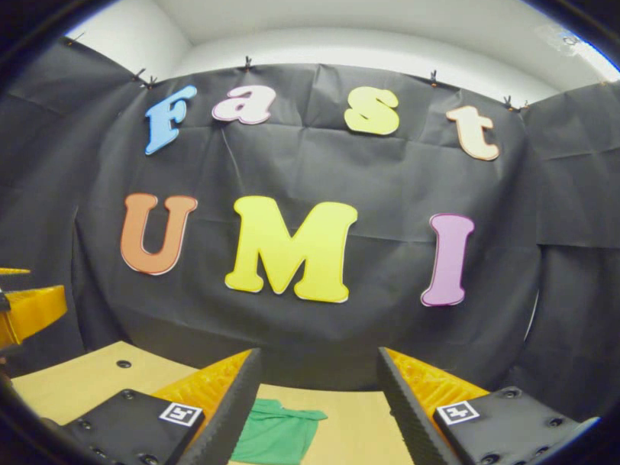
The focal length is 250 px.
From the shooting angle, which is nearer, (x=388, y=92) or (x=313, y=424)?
(x=313, y=424)

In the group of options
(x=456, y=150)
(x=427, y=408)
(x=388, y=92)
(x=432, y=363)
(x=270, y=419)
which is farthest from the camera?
(x=388, y=92)

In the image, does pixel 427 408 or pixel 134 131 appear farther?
pixel 134 131

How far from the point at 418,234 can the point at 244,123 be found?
71.6 centimetres

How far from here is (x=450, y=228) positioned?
656 mm

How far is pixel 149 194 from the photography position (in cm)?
72.5

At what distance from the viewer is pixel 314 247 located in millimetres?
679

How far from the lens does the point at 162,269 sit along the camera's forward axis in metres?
0.670

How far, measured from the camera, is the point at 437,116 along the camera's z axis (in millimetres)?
773

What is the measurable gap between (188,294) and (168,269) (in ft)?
0.365

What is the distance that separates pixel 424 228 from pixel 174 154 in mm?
898

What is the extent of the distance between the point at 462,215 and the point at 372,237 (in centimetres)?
31.5

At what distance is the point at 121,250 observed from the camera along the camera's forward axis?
68.0 centimetres

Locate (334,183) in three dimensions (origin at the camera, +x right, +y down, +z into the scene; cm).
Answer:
(7.4, -16.8, 72.3)

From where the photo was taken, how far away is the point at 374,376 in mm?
615

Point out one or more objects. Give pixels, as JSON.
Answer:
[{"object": "shirt", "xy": [274, 437]}]

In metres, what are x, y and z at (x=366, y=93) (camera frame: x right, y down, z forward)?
(0.215, -0.633, 0.807)

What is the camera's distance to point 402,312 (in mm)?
628
